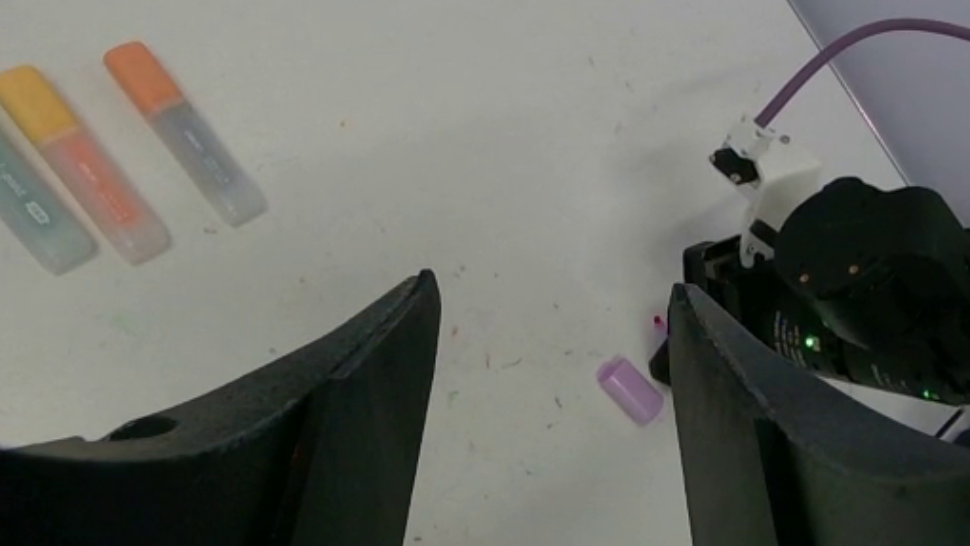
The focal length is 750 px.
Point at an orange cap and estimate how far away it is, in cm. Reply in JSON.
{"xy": [135, 69], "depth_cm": 40.9}
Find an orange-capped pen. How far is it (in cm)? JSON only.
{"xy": [73, 151], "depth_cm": 37.7}
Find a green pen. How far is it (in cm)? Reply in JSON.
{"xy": [12, 189], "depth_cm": 35.8}
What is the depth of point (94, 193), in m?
0.38
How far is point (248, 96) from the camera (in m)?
0.45
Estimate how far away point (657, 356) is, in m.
0.51
